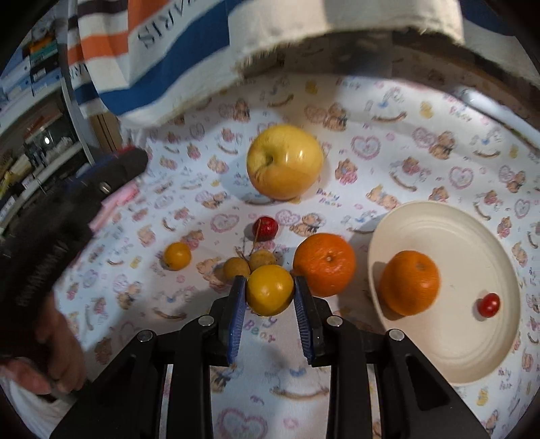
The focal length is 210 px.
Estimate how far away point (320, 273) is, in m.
0.142
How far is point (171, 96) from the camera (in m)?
0.223
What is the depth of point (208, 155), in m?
0.339
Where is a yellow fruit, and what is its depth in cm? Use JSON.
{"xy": [269, 289], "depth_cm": 10.9}
